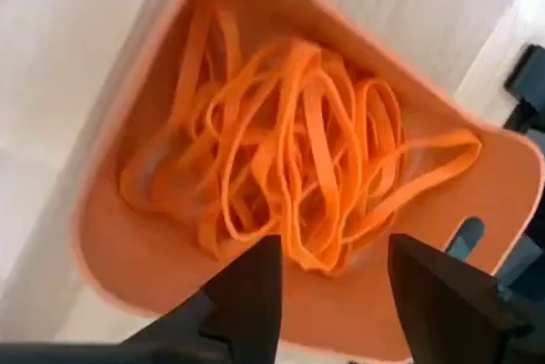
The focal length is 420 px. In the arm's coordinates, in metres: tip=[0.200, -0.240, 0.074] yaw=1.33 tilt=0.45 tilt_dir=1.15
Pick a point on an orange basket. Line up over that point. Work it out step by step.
Orange basket: pixel (148, 275)
Spot straight below the gripper: (265, 187)
Offset right in the image: about -0.043 m
Offset up in the image: about -0.016 m
Image right, in the arm's axes = (cos(yaw), sin(yaw)) = (cos(1.33), sin(1.33)) = (0.238, 0.971)
Image up, in the arm's axes = (-sin(yaw), cos(yaw)) = (-0.971, 0.238)
Move = offset right * image right + offset up * image up = -0.043 * (0.238, 0.971) + (-0.016) * (-0.971, 0.238) = (0.005, -0.046) m
Target = tip + move = (0.200, -0.240) + (0.005, -0.046) = (0.205, -0.286) m
Length of the move = sqrt(0.005^2 + (-0.046)^2) = 0.046 m
Lined up already (within 0.02 m)? 0.046 >= 0.02, so no
